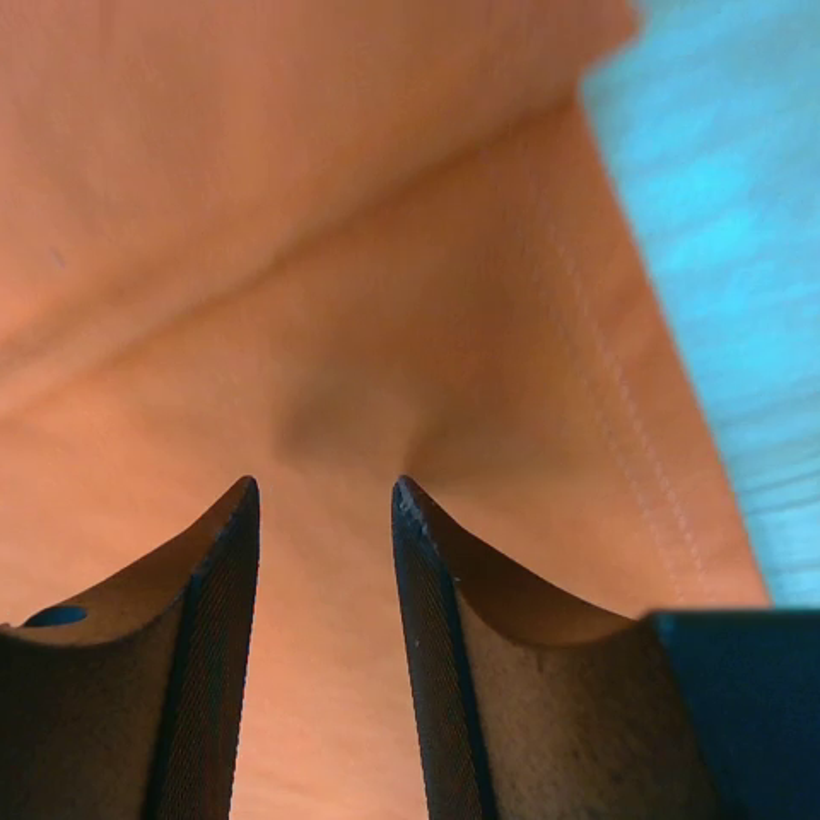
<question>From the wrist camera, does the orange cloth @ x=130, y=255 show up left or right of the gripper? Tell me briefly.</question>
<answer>Left, that's it.</answer>
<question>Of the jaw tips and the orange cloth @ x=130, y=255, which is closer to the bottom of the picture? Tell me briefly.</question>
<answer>The jaw tips are closer to the bottom edge than the orange cloth @ x=130, y=255.</answer>
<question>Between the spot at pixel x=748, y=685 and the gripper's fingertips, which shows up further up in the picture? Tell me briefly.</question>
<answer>In the picture, the gripper's fingertips appear further up.</answer>
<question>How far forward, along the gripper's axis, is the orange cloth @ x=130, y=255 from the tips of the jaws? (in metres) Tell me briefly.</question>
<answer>Estimated 0.033 meters.</answer>
